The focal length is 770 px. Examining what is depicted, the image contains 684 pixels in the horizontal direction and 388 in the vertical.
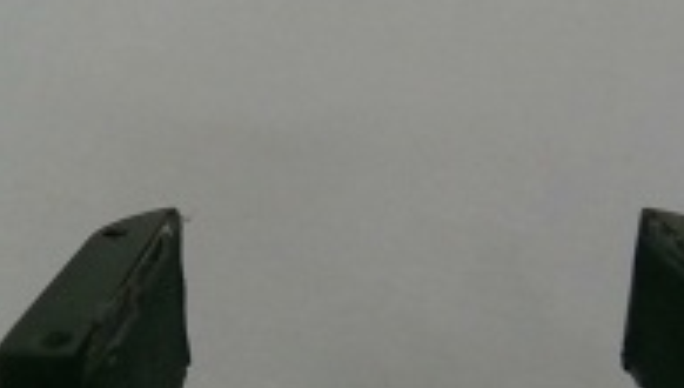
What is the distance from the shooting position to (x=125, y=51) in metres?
0.190

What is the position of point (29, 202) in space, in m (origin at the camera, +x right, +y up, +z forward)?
(-0.065, -0.002, 0.160)

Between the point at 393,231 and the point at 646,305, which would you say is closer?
the point at 646,305

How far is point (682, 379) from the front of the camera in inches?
3.33

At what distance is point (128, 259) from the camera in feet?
0.272

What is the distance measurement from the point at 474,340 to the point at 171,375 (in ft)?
0.254

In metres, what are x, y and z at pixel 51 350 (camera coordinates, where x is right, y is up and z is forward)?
(-0.025, -0.014, 0.066)

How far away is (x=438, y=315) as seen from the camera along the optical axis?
15.3 centimetres

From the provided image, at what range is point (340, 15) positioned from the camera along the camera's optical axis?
0.670ft

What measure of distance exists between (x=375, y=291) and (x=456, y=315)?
0.67 inches

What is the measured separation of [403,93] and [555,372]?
7.7 centimetres

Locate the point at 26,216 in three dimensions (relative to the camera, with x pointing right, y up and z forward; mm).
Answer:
(-65, -5, 158)

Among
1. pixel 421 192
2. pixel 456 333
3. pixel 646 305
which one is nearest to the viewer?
pixel 646 305

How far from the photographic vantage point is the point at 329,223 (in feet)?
0.537

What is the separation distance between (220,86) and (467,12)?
0.235ft

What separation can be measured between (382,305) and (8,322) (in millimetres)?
72

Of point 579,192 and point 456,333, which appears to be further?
point 579,192

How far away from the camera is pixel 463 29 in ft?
0.672

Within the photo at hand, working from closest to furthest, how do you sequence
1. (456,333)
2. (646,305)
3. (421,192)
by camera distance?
1. (646,305)
2. (456,333)
3. (421,192)

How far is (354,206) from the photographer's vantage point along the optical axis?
0.167 metres

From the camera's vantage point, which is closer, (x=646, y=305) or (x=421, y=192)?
(x=646, y=305)

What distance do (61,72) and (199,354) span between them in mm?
82

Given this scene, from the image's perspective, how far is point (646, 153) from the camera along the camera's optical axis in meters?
0.185
